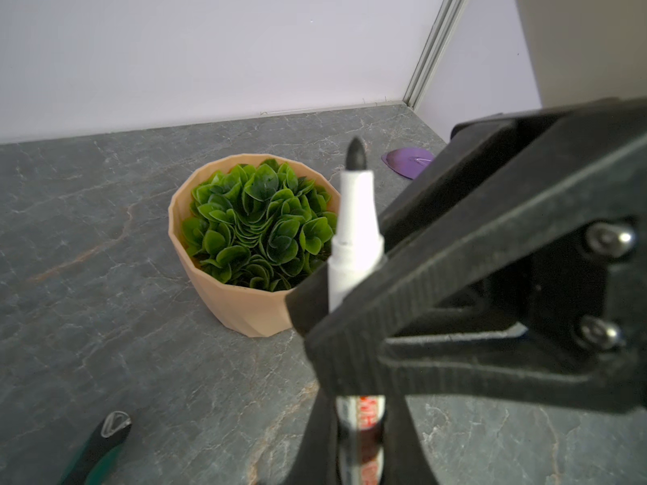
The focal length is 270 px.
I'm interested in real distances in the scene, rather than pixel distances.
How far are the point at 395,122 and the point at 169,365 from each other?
1.933 ft

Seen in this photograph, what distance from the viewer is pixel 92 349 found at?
0.259 metres

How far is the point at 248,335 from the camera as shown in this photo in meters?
0.279

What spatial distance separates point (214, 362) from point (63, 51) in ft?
1.248

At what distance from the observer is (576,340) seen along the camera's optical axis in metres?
0.058

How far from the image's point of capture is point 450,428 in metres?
0.273

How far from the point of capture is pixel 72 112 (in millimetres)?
393

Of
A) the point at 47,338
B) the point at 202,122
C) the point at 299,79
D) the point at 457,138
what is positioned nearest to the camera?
the point at 457,138

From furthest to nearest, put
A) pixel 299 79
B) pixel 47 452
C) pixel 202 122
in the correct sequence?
pixel 299 79 > pixel 202 122 > pixel 47 452

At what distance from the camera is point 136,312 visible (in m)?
0.282

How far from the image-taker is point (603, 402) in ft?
0.186

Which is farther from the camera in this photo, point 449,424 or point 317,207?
point 449,424

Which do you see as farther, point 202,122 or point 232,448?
point 202,122

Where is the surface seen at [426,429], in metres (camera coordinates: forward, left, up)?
(0.268, -0.105, -0.177)

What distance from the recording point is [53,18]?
33.1 cm

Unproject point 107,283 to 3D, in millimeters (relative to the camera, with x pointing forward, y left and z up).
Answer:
(293, 208, -37)

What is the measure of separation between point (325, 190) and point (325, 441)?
0.715 ft

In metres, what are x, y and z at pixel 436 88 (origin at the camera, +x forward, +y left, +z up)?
(0.665, -0.292, 0.369)

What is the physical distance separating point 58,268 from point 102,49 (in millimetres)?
256

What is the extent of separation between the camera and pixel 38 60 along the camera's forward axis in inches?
13.70

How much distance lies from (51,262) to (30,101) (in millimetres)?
210

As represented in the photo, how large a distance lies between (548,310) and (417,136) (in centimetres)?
60.8
